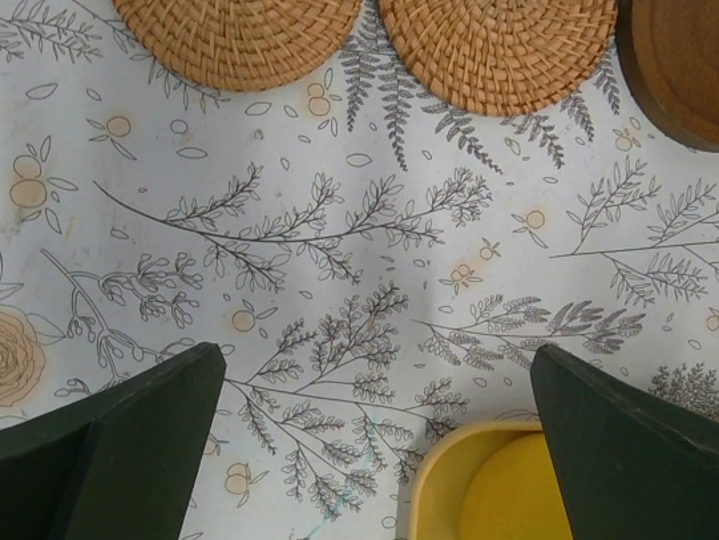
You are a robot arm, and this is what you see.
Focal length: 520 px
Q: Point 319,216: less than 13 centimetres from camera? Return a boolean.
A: false
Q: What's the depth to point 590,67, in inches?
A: 8.8 inches
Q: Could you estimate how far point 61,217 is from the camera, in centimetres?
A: 20.5 centimetres
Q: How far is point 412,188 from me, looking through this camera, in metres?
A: 0.222 metres
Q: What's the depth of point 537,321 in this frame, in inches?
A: 9.1 inches
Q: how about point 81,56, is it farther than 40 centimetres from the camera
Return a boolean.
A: false
